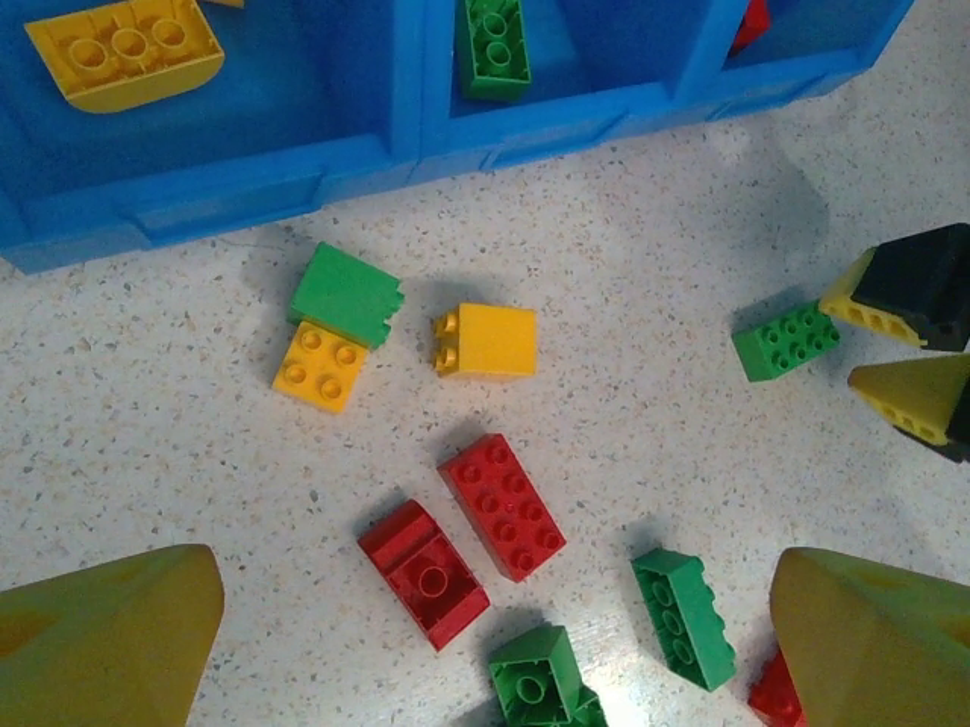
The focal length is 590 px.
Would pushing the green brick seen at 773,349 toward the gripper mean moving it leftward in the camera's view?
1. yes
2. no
1.
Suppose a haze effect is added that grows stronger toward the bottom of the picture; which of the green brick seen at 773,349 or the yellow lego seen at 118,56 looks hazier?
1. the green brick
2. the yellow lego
1.
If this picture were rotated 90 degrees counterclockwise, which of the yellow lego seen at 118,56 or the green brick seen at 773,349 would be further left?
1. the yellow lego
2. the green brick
1.
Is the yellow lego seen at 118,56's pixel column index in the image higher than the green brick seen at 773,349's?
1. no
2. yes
1.
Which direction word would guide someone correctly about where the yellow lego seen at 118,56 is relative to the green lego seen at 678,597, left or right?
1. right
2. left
2.
